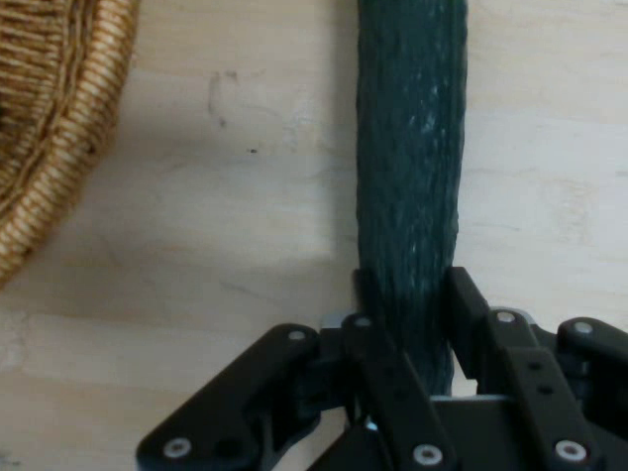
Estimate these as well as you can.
Between pixel (599,350) and pixel (574,294), the one that lies farther from the camera is pixel (574,294).
The distance between the lens and pixel (450,79) is 19.0 centimetres.
The estimated depth of pixel (428,241) from the camera is 19.7 centimetres.
Along the camera's viewing axis, pixel (520,365) is 11.9 centimetres out.
Measured from the camera, pixel (92,232) is 23.1 centimetres away.
The estimated depth of pixel (99,131) from the camera is 16.2 centimetres.
